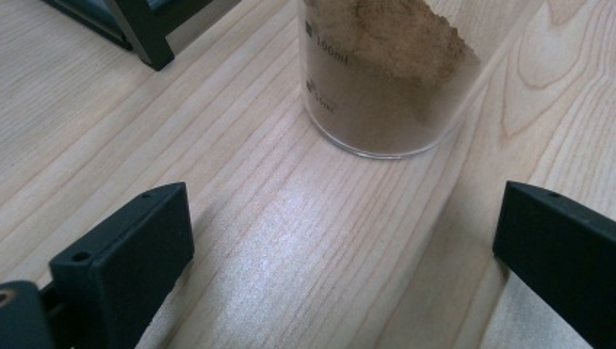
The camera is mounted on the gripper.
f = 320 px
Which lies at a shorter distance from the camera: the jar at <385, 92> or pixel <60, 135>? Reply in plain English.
Comparing the jar at <385, 92> with pixel <60, 135>, the nearer to the camera is the jar at <385, 92>.

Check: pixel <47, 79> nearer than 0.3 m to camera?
Yes

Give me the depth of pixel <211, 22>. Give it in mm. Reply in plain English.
In camera coordinates, pixel <211, 22> has a depth of 186 mm.

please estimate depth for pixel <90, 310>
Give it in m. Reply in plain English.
In camera coordinates, pixel <90, 310> has a depth of 0.058 m.

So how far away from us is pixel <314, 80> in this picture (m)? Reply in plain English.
Seen from the camera, pixel <314, 80> lies at a depth of 0.122 m.

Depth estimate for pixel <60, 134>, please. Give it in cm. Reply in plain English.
The depth of pixel <60, 134> is 14.8 cm.

